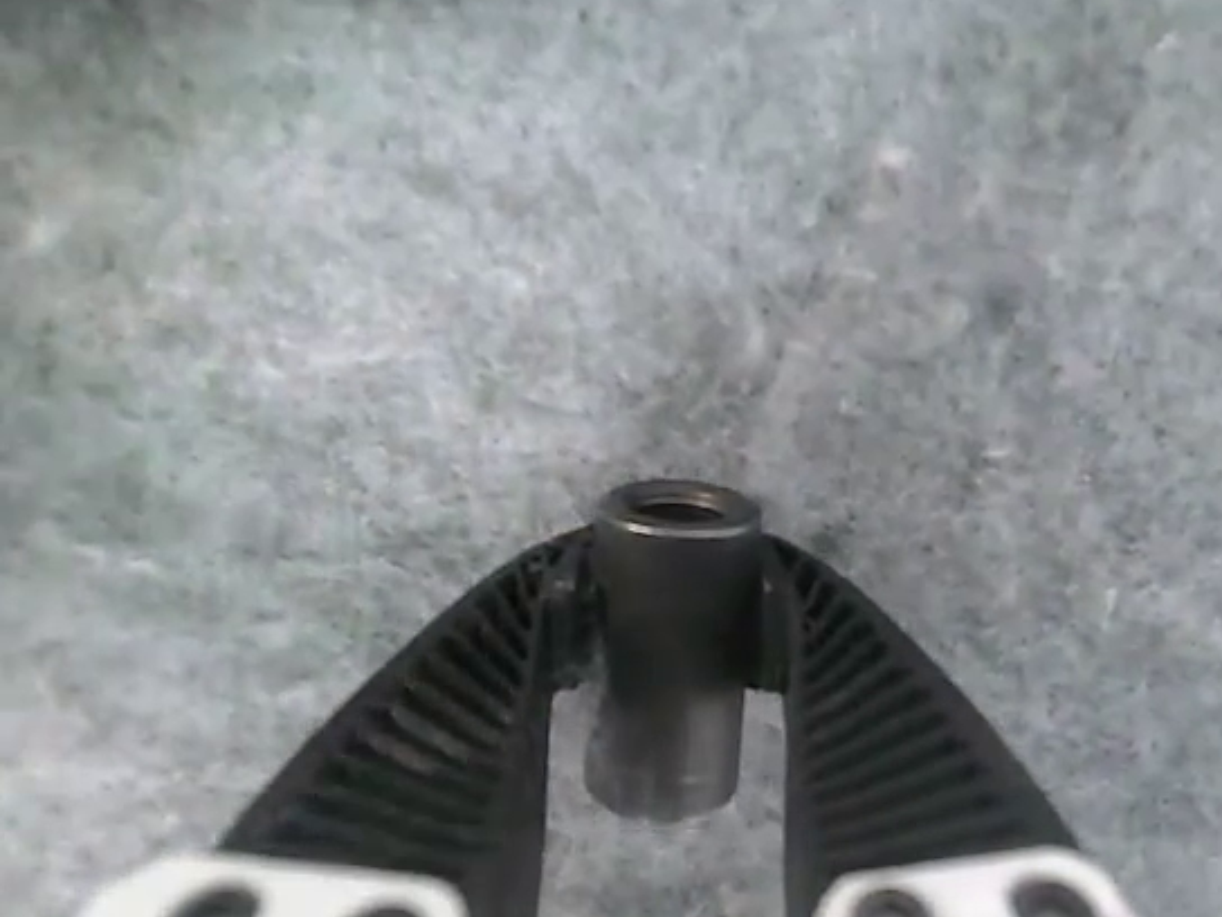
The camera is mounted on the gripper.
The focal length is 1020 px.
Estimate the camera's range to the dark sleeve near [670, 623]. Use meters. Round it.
0.11 m
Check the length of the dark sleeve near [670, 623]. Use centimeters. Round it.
4 cm
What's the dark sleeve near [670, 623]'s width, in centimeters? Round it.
2 cm
